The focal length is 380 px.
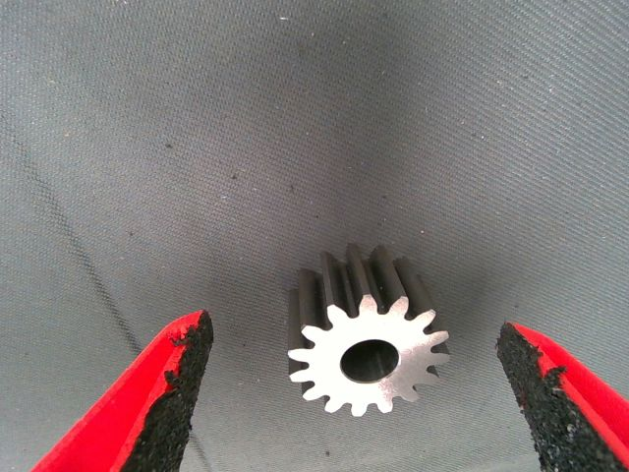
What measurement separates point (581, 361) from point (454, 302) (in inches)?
2.46

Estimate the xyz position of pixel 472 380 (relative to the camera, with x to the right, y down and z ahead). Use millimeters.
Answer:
(56, 52, 140)

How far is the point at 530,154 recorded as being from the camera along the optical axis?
0.10 meters

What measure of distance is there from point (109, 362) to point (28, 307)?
2.9 cm

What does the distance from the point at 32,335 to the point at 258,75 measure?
10.4cm

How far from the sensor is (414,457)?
0.16 m

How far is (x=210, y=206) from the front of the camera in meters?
0.10

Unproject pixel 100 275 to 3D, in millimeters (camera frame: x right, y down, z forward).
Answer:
(-62, 10, 107)

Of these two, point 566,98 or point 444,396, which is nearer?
point 566,98

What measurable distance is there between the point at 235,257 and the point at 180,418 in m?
0.04

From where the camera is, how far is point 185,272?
0.11 meters

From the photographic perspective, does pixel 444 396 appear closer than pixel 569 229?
No

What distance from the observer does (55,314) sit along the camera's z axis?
112 mm

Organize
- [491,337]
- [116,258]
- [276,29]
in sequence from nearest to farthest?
[276,29]
[116,258]
[491,337]

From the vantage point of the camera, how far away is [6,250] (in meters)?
0.10

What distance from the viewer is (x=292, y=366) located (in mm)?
99

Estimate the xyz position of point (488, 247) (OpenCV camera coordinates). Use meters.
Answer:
(0.050, 0.002, 0.113)

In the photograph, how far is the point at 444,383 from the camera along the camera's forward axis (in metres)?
0.14

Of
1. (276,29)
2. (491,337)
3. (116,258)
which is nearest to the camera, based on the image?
(276,29)

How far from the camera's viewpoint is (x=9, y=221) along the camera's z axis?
9.8 centimetres

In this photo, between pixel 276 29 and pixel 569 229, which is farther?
pixel 569 229

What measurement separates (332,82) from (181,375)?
7.1 cm

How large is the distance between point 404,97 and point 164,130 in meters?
0.06
